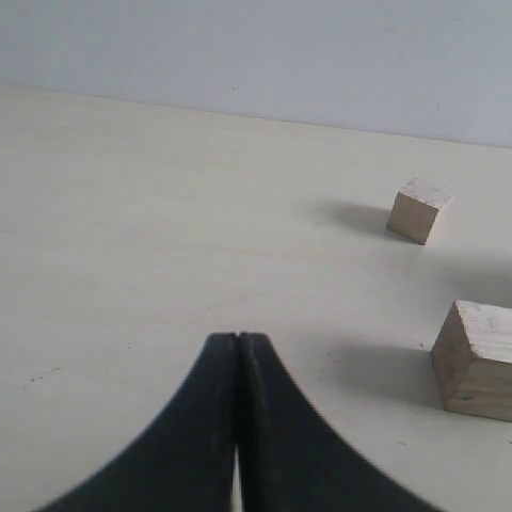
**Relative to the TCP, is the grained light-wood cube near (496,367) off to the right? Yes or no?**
yes

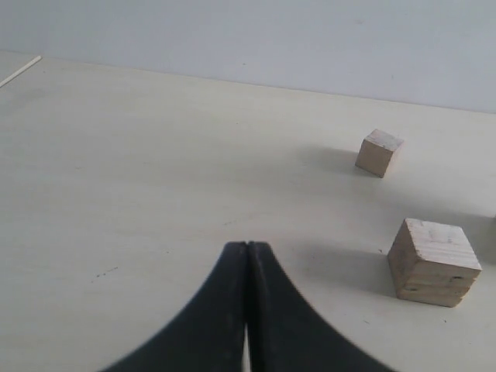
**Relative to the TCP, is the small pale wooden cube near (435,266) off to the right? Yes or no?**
yes

